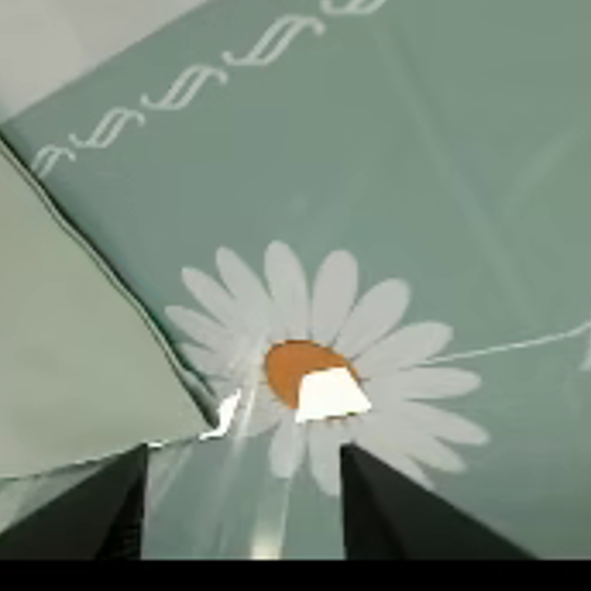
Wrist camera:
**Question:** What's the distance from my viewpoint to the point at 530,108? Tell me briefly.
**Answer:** I'd estimate 22.3 cm.

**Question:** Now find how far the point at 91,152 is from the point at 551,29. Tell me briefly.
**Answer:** I'd say 15.4 cm.

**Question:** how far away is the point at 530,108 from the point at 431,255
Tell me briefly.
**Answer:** ~5.3 cm

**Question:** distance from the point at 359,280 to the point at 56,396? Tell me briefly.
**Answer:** It's about 18.0 cm.

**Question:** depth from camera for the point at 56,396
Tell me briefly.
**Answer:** About 37.2 cm from the camera.

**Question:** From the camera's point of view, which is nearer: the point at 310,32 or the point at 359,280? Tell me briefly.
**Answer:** The point at 310,32, I think.

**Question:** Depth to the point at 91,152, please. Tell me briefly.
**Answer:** The depth is 27.7 cm.

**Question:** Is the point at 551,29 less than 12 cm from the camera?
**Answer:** No.

